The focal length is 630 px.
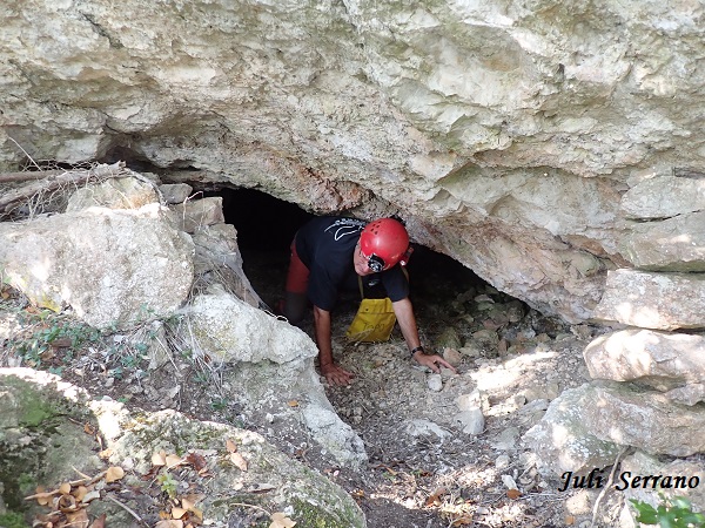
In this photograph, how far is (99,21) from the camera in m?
3.03

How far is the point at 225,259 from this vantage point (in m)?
3.81

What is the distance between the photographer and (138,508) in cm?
213

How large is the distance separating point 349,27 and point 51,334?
6.49 ft

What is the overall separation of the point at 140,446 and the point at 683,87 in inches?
98.9

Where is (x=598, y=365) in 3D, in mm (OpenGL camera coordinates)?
(1152, -476, -2969)

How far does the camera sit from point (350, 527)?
2.33 meters

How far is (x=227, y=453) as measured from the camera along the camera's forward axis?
2.43m

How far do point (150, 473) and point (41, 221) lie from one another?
1.78m

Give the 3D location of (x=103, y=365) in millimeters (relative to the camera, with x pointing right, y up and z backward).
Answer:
(-1164, -476, -2969)

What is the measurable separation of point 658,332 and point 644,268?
314 mm

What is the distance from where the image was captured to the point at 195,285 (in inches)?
132

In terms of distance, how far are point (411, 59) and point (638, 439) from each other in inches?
76.5

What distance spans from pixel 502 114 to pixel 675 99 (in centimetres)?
70

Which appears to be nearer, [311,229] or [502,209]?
[502,209]

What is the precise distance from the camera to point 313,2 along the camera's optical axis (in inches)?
106

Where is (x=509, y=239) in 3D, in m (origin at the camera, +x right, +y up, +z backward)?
(1.03, 0.16, -4.18)

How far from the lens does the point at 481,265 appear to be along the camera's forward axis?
14.9 feet

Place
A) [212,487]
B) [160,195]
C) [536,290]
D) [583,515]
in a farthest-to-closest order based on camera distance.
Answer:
1. [536,290]
2. [160,195]
3. [583,515]
4. [212,487]

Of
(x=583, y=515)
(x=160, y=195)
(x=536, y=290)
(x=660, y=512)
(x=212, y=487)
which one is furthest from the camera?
(x=536, y=290)

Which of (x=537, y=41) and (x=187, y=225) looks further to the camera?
(x=187, y=225)

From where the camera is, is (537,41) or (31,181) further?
(31,181)

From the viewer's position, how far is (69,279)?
10.4 feet
